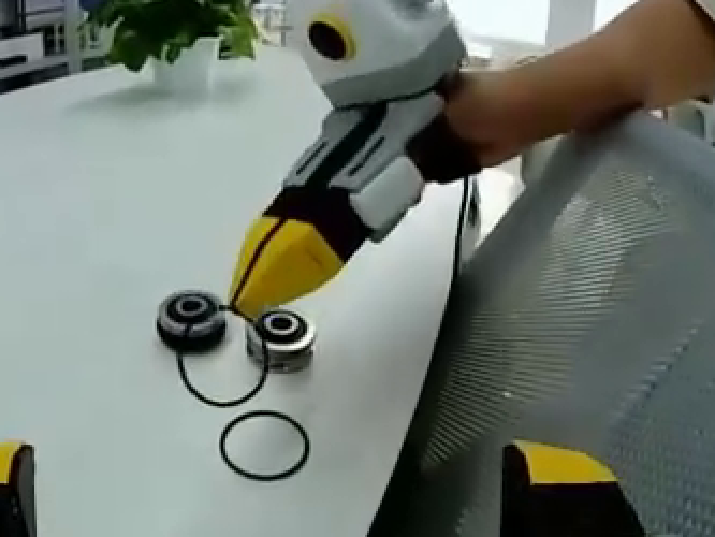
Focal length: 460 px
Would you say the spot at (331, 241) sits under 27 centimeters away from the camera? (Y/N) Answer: Y
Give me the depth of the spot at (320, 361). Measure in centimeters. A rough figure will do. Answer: 27
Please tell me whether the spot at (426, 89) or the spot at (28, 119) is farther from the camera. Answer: spot at (28, 119)
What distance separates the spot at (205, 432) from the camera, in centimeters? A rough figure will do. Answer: 21
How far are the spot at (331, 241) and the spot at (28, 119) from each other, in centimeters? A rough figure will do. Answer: 82
